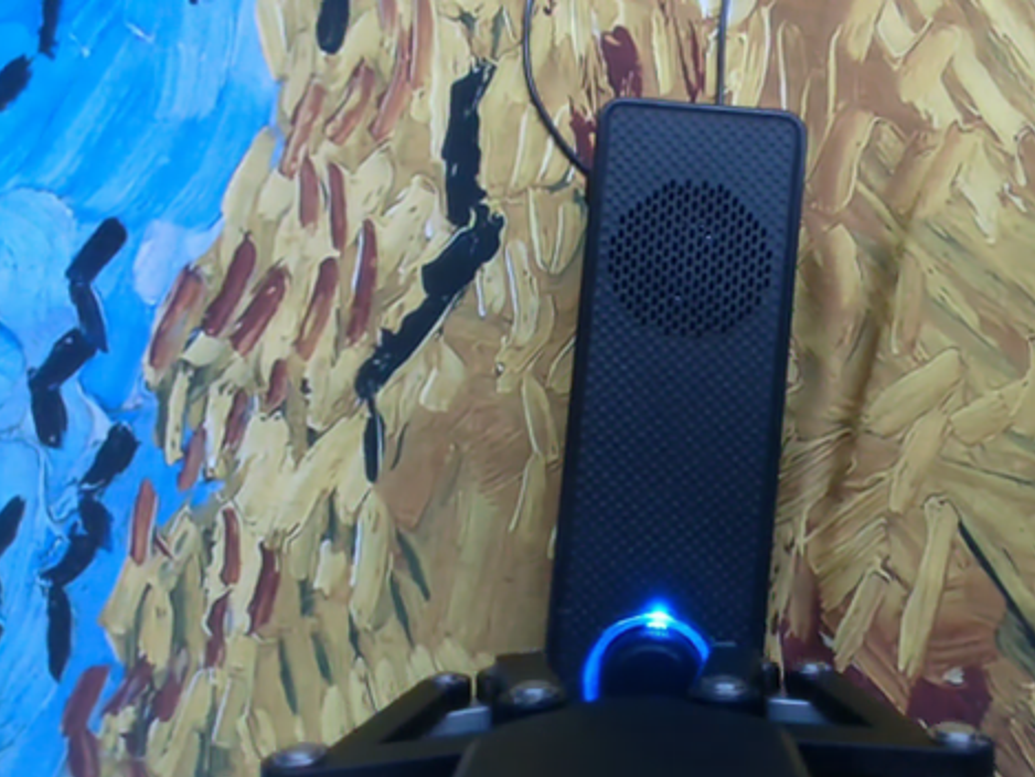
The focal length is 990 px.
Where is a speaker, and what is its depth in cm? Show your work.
Pixel: (663, 563)
Edges: (572, 395), (781, 413)
Size in the image = sqrt((781 - 572)^2 + (413 - 395)^2) = 210 px
True size: about 5.7 cm
Depth = focal length * true size / size in the image = 990 * 5.7 / 210 = 26.9 cm
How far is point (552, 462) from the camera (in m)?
0.318
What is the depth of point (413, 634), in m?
0.312
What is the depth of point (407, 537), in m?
0.313
